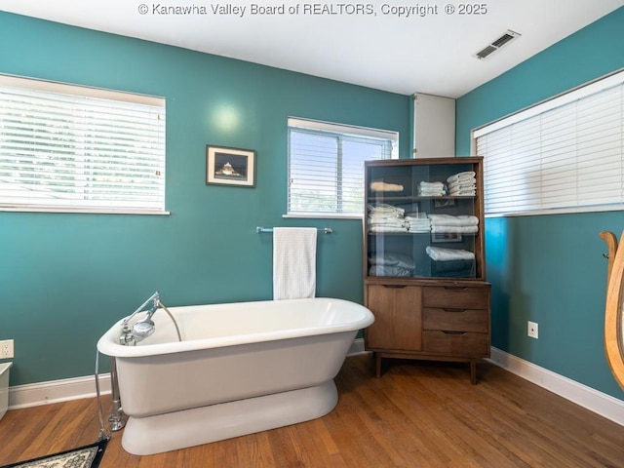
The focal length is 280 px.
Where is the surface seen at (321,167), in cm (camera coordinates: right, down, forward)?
(8, -60, 253)

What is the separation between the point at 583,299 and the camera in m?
1.78

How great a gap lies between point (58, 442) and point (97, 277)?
0.90 meters

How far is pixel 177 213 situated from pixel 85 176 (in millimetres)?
619

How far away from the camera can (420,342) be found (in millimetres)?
2062

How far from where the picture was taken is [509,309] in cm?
227

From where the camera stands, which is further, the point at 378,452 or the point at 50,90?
the point at 50,90

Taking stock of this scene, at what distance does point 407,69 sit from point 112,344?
2.69 meters

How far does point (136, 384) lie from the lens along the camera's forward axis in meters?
1.29

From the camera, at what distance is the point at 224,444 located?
1.43 meters

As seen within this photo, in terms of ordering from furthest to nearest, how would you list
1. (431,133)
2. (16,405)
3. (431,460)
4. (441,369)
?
(431,133)
(441,369)
(16,405)
(431,460)

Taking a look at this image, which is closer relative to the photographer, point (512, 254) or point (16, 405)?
point (16, 405)

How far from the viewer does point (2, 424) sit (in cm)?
156

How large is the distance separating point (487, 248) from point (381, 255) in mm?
983

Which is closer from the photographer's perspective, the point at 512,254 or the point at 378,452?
the point at 378,452

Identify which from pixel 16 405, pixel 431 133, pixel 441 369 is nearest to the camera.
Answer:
pixel 16 405

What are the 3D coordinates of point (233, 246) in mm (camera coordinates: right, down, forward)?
(-610, 95, 2180)

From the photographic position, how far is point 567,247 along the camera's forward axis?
6.15 ft

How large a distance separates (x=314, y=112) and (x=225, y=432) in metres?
2.32

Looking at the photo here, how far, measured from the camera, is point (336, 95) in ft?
8.14

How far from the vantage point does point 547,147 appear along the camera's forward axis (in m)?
2.05

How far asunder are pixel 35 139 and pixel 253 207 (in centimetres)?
143

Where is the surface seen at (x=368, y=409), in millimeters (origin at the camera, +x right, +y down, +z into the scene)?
(343, 1076, 1715)
